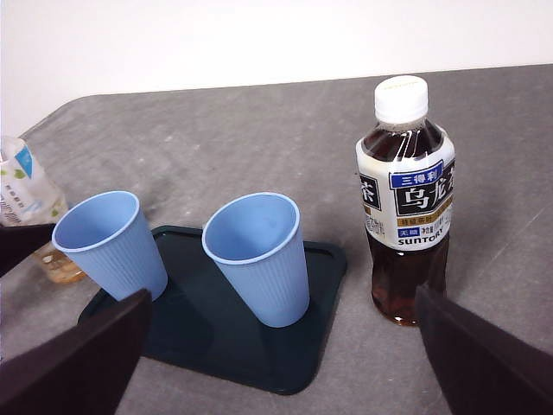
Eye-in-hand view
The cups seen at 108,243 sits 34.5 centimeters from the camera.
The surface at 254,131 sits 65.2 centimeters from the camera.
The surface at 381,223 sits 27.1 centimeters from the camera.
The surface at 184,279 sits 43.4 centimeters from the camera.
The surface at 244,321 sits 37.6 centimeters from the camera.
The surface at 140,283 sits 39.4 centimeters from the camera.
